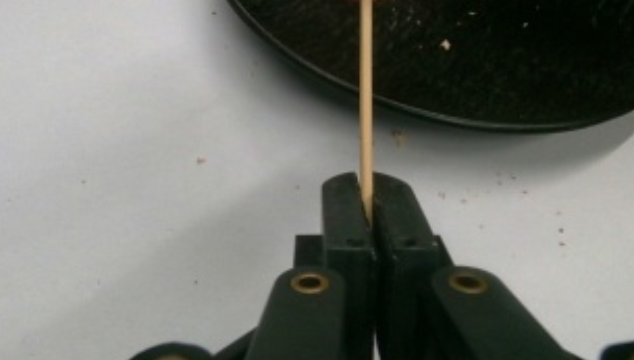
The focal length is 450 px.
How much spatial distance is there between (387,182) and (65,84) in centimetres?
13.2

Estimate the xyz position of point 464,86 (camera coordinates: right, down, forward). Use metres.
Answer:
(0.054, -0.034, 0.166)

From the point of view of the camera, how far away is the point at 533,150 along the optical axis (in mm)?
171

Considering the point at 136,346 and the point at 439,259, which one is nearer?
the point at 439,259

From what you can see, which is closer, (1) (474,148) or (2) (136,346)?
(2) (136,346)

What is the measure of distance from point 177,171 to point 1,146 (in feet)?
0.193

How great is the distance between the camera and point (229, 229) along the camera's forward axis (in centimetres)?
14.1

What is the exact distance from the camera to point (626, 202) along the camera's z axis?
0.163 metres

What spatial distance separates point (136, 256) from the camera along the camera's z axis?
0.133m

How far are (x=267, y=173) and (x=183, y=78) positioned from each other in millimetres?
54

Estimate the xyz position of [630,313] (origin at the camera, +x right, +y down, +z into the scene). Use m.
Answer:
(0.098, 0.042, 0.139)

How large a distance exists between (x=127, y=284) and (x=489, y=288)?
10.1cm

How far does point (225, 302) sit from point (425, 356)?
0.227ft

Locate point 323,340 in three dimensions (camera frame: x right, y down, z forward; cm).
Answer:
(0.1, 2.1, 5.9)

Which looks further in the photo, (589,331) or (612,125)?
(612,125)

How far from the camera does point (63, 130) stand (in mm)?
154

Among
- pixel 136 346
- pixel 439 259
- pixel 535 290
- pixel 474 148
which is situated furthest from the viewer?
pixel 474 148

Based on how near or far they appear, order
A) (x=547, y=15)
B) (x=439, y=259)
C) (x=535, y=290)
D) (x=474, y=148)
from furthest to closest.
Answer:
(x=547, y=15), (x=474, y=148), (x=535, y=290), (x=439, y=259)

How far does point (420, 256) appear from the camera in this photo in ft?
0.245

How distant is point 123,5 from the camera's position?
0.191 meters

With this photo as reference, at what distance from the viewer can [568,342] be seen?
0.434ft

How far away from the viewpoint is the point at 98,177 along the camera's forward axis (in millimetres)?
146
